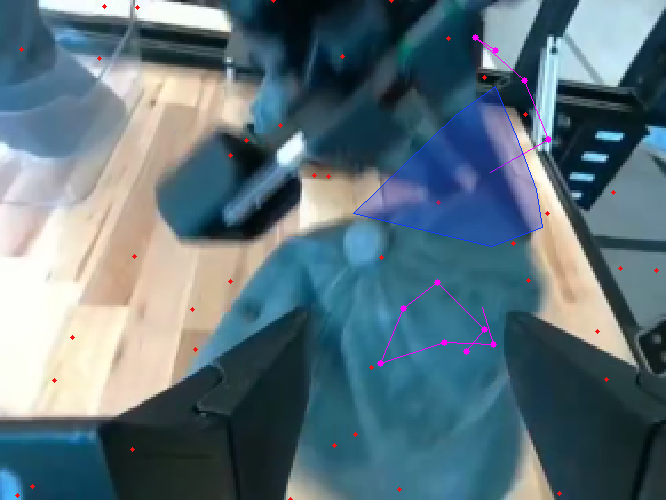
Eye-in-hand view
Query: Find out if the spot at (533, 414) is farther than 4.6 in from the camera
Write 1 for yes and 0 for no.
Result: 0
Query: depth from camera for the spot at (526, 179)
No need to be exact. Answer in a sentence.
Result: Judging by eye, the spot at (526, 179) is 22 in from the camera.
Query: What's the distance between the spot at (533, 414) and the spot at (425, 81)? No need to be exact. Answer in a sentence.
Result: The vector from the spot at (533, 414) to the spot at (425, 81) has a length of 4 in.
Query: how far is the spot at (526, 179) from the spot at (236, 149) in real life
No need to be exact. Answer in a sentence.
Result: The distance separating the spot at (236, 149) and the spot at (526, 179) is roughly 19 in.
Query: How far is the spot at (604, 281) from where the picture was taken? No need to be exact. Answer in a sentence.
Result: Seen from the camera, the spot at (604, 281) lies at a depth of 18 in.
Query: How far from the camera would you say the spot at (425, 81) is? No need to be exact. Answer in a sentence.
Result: The image puts the spot at (425, 81) at a depth of 6 in.
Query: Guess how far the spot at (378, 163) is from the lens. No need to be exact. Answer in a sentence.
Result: The spot at (378, 163) sits 7 in from the camera.
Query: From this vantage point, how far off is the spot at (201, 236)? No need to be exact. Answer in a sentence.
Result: The camera sees the spot at (201, 236) at a depth of 7 in.
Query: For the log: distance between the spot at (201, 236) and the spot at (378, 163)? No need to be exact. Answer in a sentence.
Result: The distance from the spot at (201, 236) to the spot at (378, 163) is 3 in.
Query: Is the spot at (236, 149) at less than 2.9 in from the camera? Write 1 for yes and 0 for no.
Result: 0
